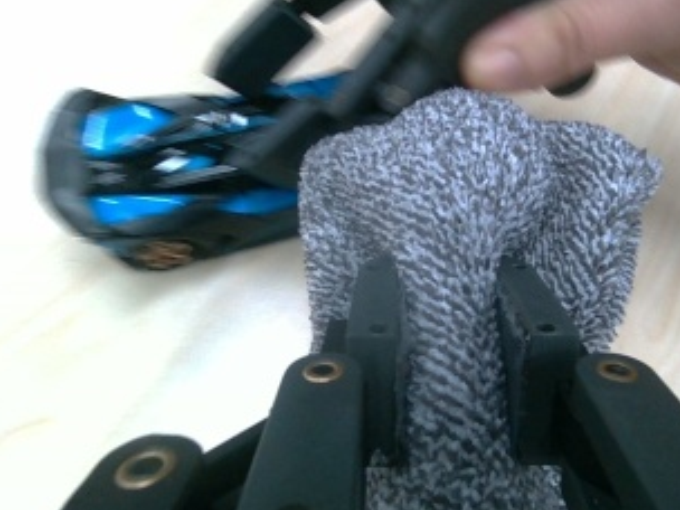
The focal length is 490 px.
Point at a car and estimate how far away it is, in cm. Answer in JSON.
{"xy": [144, 186], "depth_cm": 17.4}
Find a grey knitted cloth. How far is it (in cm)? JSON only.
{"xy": [457, 186], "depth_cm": 8.7}
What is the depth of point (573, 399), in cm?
6.2
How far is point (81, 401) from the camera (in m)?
0.16
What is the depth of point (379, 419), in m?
0.07
